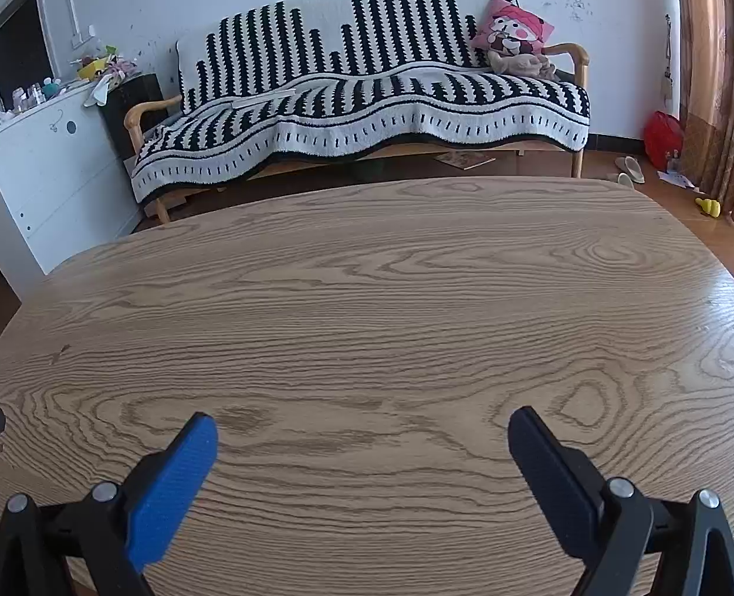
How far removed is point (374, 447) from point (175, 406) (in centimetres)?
17.4

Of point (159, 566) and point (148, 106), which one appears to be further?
point (148, 106)

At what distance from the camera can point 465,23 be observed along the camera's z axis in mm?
1176

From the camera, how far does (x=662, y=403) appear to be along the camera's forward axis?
0.653 ft

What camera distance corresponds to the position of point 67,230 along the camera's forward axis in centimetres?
110.4

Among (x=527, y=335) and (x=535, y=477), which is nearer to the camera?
(x=535, y=477)

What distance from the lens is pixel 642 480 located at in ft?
0.537

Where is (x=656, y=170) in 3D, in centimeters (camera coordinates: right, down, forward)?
(168.7, -77.1, 149.2)

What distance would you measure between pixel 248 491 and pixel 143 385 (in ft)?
0.530

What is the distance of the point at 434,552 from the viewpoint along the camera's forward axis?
0.165m

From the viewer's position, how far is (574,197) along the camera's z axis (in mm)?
431

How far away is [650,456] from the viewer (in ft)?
0.570

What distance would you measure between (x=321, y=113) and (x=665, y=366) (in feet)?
3.457

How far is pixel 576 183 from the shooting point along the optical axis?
0.462m

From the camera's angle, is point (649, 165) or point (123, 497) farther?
point (649, 165)

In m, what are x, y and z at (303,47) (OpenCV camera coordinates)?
(-0.269, -1.076, 1.253)

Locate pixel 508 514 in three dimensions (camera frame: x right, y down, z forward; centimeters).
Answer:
(8.5, 12.8, 17.3)

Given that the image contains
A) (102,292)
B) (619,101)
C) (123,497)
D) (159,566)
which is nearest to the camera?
(123,497)

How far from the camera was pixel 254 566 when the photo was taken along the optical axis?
16.6 centimetres

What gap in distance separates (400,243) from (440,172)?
4.255 feet

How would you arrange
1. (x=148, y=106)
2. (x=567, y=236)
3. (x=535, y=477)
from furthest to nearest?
(x=148, y=106) → (x=567, y=236) → (x=535, y=477)

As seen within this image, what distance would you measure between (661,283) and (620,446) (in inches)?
8.33

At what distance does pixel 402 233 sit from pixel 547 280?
16.8cm
